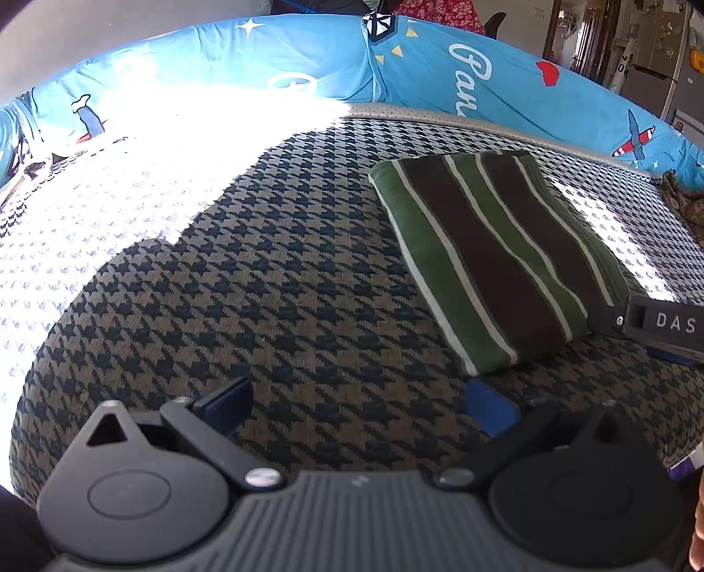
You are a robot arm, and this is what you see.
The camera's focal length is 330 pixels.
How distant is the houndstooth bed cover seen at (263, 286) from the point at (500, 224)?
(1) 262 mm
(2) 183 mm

2

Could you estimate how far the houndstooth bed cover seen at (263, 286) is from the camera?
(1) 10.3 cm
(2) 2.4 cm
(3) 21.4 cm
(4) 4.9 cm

3

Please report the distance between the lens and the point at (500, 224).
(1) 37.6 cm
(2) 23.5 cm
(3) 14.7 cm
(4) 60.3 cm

2

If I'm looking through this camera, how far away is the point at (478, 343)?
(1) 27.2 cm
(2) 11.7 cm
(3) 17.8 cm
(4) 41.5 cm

3

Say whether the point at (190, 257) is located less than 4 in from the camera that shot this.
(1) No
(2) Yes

1

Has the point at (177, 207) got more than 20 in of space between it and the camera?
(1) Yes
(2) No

2

